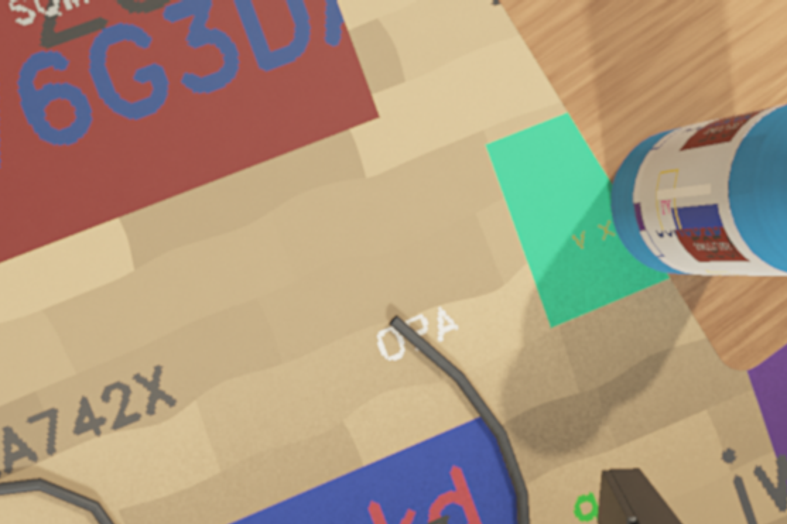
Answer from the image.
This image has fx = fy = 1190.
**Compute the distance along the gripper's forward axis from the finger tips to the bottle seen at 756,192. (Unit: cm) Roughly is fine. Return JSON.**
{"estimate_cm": 12}

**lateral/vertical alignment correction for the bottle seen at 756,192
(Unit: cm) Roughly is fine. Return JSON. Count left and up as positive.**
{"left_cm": -11, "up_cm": 1}

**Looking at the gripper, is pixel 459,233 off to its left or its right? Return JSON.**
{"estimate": "right"}

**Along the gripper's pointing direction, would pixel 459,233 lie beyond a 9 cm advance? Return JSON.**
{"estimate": true}

